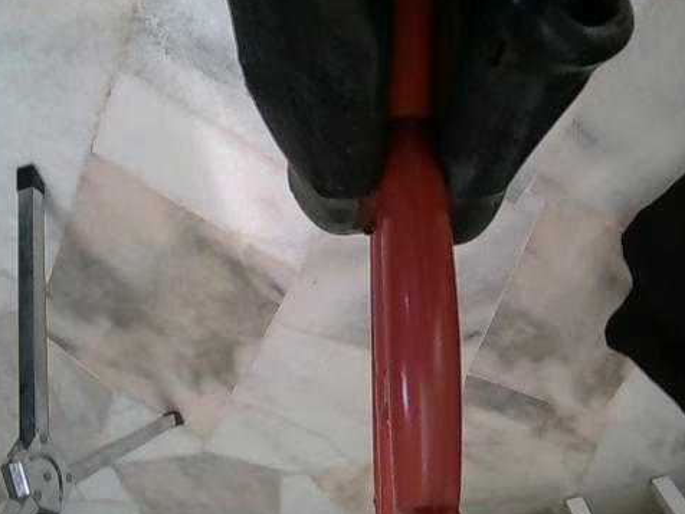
What's the length of the vector from the spot at pixel <230, 255> to the spot at pixel <151, 254> (cm)? No need to be exact. Digits only.
=> 11
What's the length of the vector from the spot at pixel <277, 316> to the spot at pixel <373, 193> (cm)? No need to be exact. Digits only.
=> 83
What's the length of the vector from the spot at pixel <682, 43> to the spot at pixel <337, 493> (cm)? No need to be exact. Digits only.
=> 94
What is the distance between the camera and the spot at pixel <151, 254> (cm)? No need to be exact. Digits only.
=> 82
Tell me how far into the scene the spot at pixel <337, 493> sits, measured from the camera. I need it in cm. No need to be exact. Digits only.
=> 109
Distance from camera to the spot at pixel <373, 193>: does it exceed 18 cm? (Y/N)
=> N
How far is the spot at pixel <682, 43> from me, looking through this camera (cm)? No need to be exact. Digits only.
=> 74
Tell me how far into the scene the spot at pixel <277, 316> sits, measured from the camera. I need it in cm. No need to be exact. Digits only.
=> 89
